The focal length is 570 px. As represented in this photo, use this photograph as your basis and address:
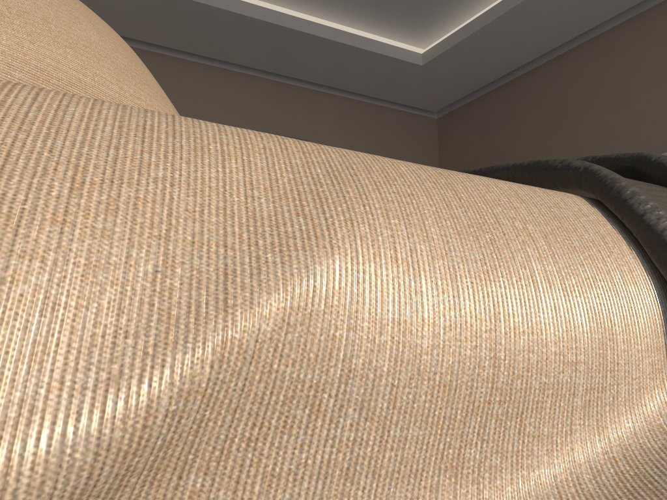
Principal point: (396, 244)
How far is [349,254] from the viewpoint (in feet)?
0.85

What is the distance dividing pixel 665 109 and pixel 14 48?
3.29 meters

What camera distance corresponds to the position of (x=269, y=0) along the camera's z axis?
3481 mm

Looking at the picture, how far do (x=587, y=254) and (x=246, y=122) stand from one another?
3.78 m

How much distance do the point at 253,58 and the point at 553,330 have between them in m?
3.83

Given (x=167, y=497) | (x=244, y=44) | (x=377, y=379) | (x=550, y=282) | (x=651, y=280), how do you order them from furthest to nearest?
(x=244, y=44)
(x=651, y=280)
(x=550, y=282)
(x=377, y=379)
(x=167, y=497)

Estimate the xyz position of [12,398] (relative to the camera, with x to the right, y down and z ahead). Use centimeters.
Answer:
(-12, 5, 17)

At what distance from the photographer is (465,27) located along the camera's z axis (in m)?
3.61

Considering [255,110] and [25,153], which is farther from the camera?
[255,110]

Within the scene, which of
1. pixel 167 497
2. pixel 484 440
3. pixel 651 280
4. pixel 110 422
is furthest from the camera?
pixel 651 280

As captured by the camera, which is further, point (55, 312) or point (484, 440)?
point (484, 440)

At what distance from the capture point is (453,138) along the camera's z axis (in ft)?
14.8

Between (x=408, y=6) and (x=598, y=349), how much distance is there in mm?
3581

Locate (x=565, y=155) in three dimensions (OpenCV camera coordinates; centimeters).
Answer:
(108, -57, 367)

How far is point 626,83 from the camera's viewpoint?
3394 mm

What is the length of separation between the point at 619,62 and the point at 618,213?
342cm

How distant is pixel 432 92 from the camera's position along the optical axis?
4262 mm

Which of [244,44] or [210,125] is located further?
[244,44]

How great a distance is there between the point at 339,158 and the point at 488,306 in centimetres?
12

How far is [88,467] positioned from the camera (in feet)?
0.59

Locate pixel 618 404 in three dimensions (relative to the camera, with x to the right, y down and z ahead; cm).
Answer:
(13, 9, 33)

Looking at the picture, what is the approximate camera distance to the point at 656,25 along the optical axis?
3293 millimetres

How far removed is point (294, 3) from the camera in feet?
11.5
